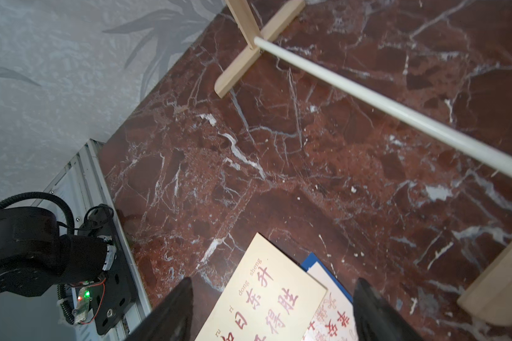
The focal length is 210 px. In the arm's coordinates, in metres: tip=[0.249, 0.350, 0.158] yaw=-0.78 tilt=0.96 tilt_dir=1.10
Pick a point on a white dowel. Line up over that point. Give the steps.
White dowel: at (456, 141)
Spot straight below the gripper: (328, 278)
Error right in the picture ~ 0.136 m
Error up in the picture ~ 0.112 m
Picture right, in the arm's axes = (cos(yaw), sin(yaw)) = (cos(-0.78), sin(-0.78)) = (0.711, -0.703)
Picture up, in the arm's axes = (-sin(yaw), cos(yaw)) = (0.703, 0.711)
Move = error right * picture right + error up * picture up = 0.136 * (0.711, -0.703) + 0.112 * (0.703, 0.711) = (0.175, -0.016) m
Goal = tip + move = (0.249, 0.350) + (0.175, -0.016) = (0.424, 0.334) m
Length of the move = sqrt(0.175**2 + (-0.016)**2) = 0.176 m
Lined up before moving (within 0.02 m)? 0.176 >= 0.02, so no
